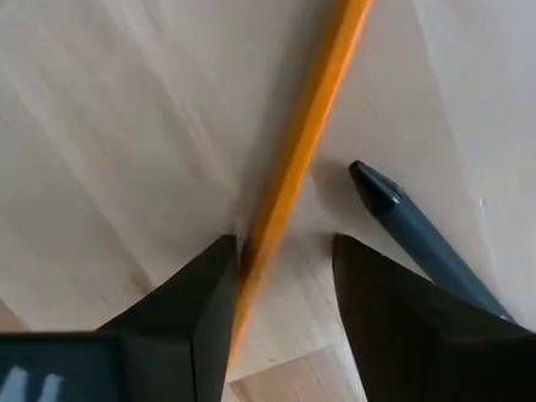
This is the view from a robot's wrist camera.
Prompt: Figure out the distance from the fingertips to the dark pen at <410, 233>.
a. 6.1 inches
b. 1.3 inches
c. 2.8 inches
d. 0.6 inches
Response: b

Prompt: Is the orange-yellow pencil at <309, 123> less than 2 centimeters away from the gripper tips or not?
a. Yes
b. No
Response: b

